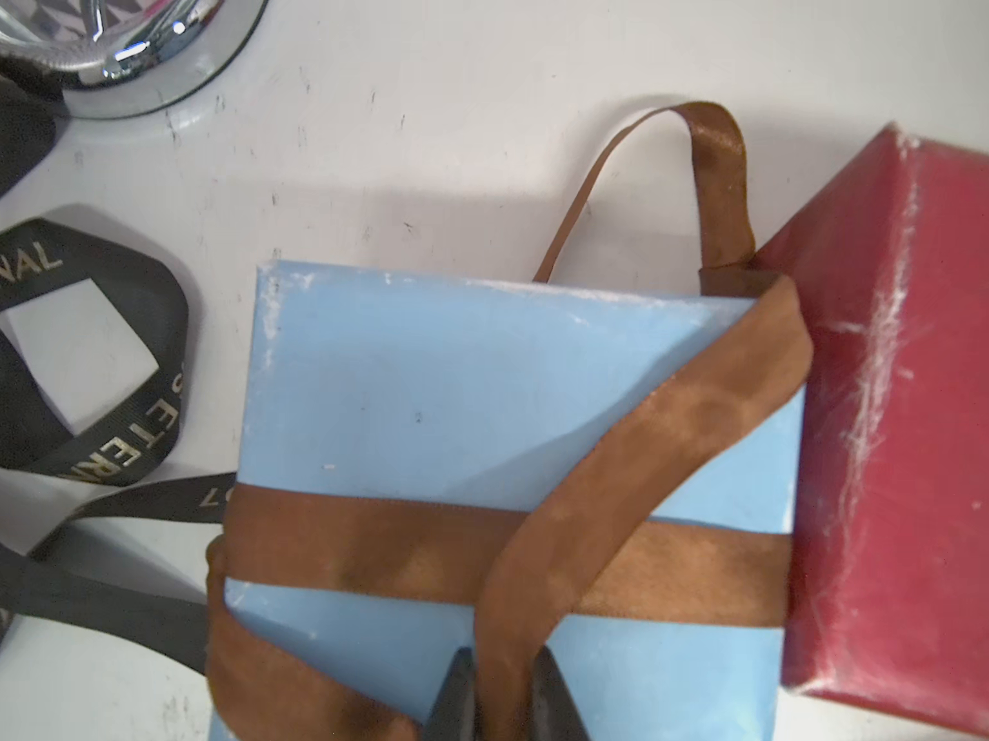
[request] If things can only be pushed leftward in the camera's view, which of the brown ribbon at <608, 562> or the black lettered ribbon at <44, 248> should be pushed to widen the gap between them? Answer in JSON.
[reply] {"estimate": "the black lettered ribbon"}
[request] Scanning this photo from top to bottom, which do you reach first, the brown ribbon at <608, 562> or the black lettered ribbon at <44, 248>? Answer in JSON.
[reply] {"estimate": "the black lettered ribbon"}
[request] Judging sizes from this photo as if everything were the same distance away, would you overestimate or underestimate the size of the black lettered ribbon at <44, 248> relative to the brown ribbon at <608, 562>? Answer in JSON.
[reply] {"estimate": "underestimate"}
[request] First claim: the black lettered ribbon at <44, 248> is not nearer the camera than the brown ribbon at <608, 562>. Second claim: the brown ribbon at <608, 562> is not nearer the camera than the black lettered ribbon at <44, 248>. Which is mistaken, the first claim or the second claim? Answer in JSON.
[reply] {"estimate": "the second claim"}
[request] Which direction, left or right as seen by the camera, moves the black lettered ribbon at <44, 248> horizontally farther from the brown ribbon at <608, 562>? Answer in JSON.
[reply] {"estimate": "left"}
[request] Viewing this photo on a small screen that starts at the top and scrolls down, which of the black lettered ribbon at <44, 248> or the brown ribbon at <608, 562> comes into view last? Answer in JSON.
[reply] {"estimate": "the brown ribbon"}
